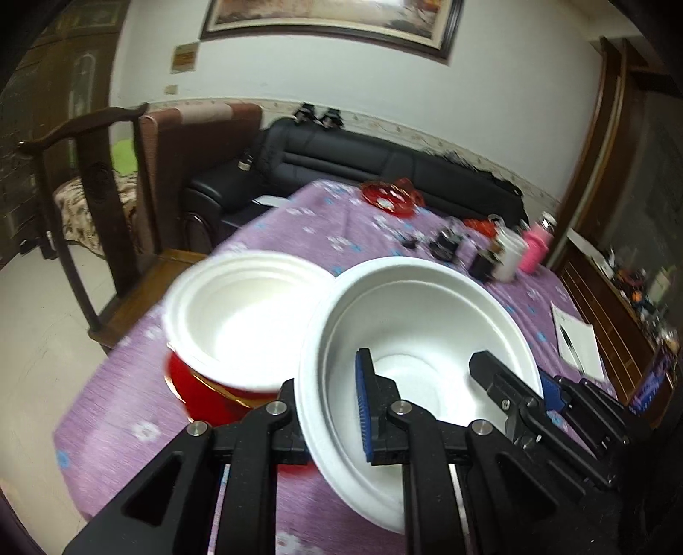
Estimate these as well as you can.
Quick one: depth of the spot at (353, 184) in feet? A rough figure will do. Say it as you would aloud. five feet
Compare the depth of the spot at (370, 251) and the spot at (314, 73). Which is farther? the spot at (314, 73)
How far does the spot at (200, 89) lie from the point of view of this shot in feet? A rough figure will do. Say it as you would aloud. five feet
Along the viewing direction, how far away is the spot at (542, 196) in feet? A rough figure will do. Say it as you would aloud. five feet
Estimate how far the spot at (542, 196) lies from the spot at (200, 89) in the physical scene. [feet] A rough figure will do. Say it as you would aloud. nine feet
